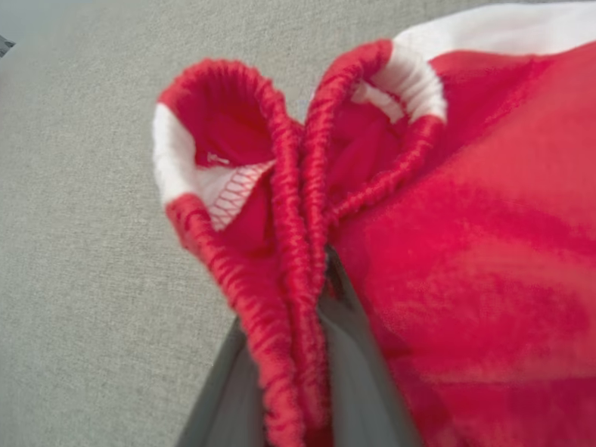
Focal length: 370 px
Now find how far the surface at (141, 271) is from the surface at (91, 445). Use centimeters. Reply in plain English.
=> The surface at (141, 271) lies at a distance from the surface at (91, 445) of about 9 cm.
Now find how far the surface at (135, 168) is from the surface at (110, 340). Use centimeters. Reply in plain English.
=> The surface at (135, 168) lies at a distance from the surface at (110, 340) of about 10 cm.
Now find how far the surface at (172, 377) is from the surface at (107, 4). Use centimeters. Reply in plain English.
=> The surface at (172, 377) lies at a distance from the surface at (107, 4) of about 36 cm.
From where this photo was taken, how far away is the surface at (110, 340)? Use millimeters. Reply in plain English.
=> Along the camera's viewing axis, the surface at (110, 340) is 194 mm out.
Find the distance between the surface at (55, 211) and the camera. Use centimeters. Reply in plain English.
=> The surface at (55, 211) lies at roughly 26 cm from the camera.
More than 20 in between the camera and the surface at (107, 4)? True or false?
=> false
